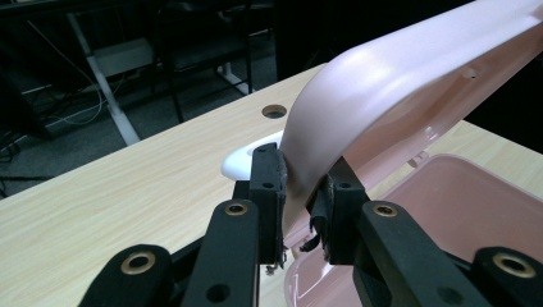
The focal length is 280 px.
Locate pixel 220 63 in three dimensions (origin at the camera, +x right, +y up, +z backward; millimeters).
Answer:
(-240, 429, -1319)

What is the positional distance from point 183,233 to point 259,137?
21.1 cm

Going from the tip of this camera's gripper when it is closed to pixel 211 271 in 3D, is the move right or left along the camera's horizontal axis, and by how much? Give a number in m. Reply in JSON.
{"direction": "left", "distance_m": 0.021}

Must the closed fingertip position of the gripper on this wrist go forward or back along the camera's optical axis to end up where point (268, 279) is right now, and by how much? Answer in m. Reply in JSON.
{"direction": "forward", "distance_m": 0.197}

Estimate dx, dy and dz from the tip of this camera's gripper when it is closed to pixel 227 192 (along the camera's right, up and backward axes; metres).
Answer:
(-0.073, -0.049, -0.290)

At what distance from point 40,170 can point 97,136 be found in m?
0.302

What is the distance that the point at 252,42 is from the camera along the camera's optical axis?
2.409 metres

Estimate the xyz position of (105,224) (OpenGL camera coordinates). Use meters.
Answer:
(-0.222, -0.095, -0.369)

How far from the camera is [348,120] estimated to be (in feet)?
0.275

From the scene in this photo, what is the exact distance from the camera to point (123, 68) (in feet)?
4.879

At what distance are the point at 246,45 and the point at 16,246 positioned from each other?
121.1 centimetres

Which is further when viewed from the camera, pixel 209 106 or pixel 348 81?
pixel 209 106

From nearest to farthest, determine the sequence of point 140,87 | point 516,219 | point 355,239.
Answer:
point 355,239
point 516,219
point 140,87

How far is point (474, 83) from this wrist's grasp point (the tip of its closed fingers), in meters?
0.189

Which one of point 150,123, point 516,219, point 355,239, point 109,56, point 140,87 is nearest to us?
point 355,239

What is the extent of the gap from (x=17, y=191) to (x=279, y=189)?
163.4 centimetres

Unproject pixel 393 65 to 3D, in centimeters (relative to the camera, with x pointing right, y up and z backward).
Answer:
(3.8, 2.7, -8.6)

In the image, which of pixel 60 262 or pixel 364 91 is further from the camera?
pixel 60 262

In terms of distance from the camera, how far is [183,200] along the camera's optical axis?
0.397 m

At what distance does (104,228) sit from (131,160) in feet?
0.423

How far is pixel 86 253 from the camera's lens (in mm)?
339

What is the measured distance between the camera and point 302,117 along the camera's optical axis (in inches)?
3.62

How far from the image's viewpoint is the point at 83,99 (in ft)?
5.803

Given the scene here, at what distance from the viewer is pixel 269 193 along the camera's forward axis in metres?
0.078

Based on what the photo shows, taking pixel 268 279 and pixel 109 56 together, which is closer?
pixel 268 279

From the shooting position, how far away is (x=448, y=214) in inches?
11.63

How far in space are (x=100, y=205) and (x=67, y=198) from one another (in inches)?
2.21
